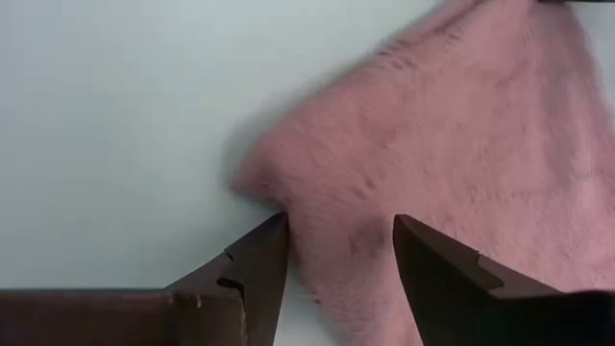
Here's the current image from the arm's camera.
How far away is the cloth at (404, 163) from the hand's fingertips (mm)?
46 millimeters
